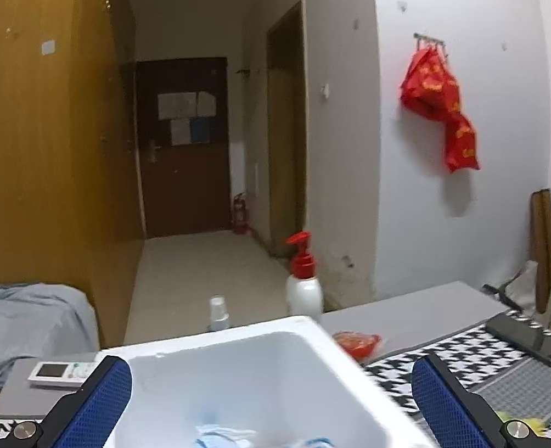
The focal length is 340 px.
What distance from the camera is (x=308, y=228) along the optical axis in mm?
2267

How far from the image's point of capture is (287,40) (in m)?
2.44

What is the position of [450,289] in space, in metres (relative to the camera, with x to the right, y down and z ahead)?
(0.391, 0.136, 0.671)

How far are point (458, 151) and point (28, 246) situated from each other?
1.97 meters

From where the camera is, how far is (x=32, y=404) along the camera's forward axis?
1.076 ft

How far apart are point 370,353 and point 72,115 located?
1.33 m

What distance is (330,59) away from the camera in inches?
67.84

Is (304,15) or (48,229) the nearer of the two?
(48,229)

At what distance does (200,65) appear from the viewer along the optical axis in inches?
137.80

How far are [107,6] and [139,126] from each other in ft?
6.37

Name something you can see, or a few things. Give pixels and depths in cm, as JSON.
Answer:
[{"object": "small spray bottle", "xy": [217, 313], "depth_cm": 38.6}, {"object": "remote", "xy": [60, 370], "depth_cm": 38.9}, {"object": "white foam box", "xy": [356, 430], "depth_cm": 17.6}]

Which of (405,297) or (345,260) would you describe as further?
(345,260)

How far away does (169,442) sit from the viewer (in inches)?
9.43

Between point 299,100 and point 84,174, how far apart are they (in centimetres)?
153.5

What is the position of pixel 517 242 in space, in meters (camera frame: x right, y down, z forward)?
(1.642, 0.079, 1.863)

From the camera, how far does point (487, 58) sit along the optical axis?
4.835 feet

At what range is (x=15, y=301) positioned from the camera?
104.8cm

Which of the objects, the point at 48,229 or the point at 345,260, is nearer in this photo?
the point at 48,229
